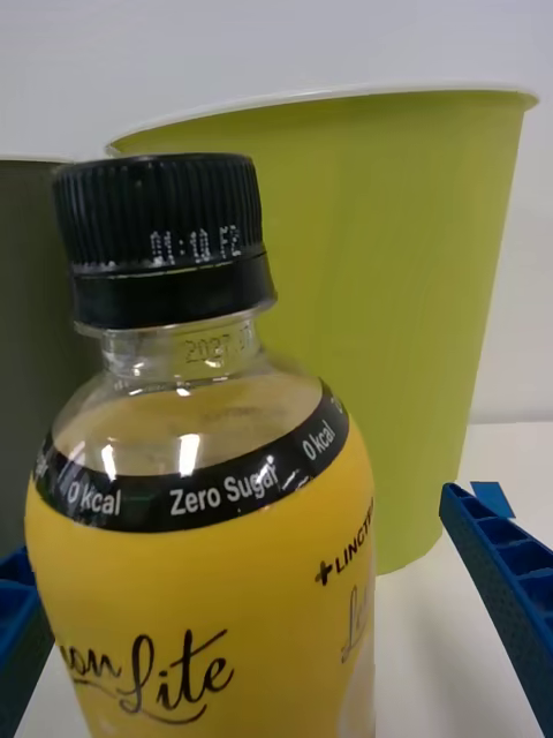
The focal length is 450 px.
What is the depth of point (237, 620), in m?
0.060
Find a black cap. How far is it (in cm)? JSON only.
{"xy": [165, 236], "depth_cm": 5.7}
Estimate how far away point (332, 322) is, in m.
0.181
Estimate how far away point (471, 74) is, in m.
0.303
